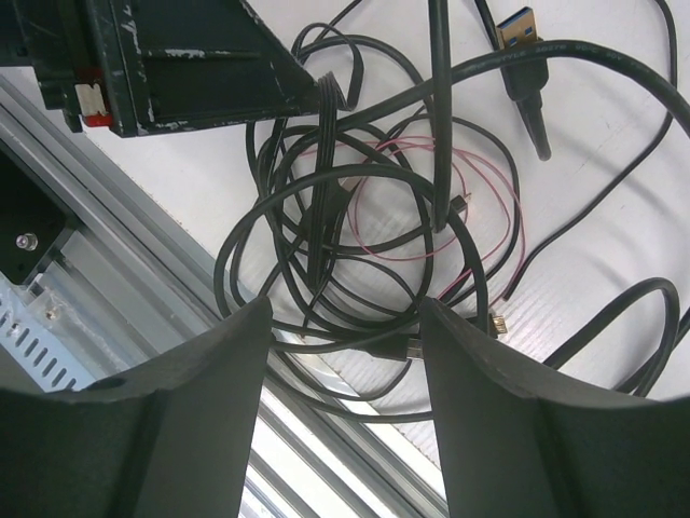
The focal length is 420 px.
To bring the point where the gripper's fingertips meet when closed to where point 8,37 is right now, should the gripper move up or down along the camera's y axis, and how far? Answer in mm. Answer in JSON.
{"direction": "up", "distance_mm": 87}

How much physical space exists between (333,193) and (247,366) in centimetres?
16.5

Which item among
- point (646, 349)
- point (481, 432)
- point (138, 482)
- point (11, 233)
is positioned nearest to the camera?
point (138, 482)

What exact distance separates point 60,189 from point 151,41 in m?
0.236

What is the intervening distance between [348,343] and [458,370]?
0.557ft

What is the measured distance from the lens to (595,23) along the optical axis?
0.257 m

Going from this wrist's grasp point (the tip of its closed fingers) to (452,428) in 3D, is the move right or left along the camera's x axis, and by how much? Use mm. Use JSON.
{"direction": "right", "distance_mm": 28}

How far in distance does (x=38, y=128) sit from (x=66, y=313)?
0.145 metres

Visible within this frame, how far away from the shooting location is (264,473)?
11.09 inches

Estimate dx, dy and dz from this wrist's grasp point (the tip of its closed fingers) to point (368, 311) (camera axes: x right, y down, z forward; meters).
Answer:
(0.015, 0.016, 0.123)

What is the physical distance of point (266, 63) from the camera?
161 millimetres

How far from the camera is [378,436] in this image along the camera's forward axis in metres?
0.272

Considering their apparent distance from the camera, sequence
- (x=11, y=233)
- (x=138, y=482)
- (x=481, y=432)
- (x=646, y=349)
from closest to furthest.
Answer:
(x=138, y=482) < (x=481, y=432) < (x=646, y=349) < (x=11, y=233)

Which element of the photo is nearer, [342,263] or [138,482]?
[138,482]

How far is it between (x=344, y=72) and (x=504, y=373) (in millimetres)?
248

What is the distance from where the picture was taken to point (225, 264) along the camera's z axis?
28.3 centimetres

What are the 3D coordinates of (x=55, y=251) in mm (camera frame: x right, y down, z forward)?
(-220, -6, 311)

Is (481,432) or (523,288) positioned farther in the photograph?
(523,288)

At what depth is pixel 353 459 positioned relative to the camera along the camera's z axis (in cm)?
27.4

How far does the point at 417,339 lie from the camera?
0.258 metres

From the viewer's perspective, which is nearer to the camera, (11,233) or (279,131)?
(279,131)

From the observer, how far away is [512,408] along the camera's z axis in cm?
6.7

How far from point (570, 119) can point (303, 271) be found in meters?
0.193

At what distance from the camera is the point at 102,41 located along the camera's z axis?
125 mm

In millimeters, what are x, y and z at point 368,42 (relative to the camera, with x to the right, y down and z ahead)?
(14, -142, 272)

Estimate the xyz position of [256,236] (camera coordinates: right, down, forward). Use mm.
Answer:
(-63, -16, 287)

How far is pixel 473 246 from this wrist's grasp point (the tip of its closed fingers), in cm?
12.1
